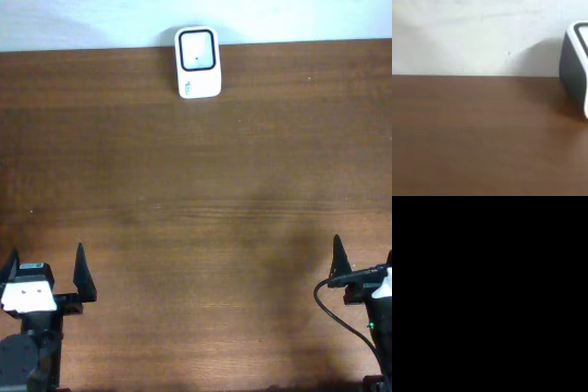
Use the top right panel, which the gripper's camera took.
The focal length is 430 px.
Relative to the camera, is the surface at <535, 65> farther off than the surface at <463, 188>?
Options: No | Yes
Yes
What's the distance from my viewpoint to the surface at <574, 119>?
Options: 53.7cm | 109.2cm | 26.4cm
53.7cm
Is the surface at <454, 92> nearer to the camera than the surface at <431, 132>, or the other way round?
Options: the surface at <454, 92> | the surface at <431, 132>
the surface at <431, 132>
